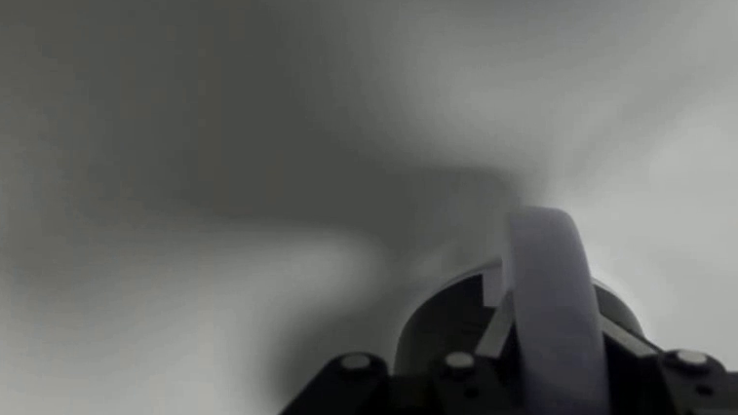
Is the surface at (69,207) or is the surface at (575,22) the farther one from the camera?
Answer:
surface at (69,207)
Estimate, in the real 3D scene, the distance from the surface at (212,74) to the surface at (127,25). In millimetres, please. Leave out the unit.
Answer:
24
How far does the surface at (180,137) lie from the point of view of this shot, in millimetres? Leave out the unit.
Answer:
197
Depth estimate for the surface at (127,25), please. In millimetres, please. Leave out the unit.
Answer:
180
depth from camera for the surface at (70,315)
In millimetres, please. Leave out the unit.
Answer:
242
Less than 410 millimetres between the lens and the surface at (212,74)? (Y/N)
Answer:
Y
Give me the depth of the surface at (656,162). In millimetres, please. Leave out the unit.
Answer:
185
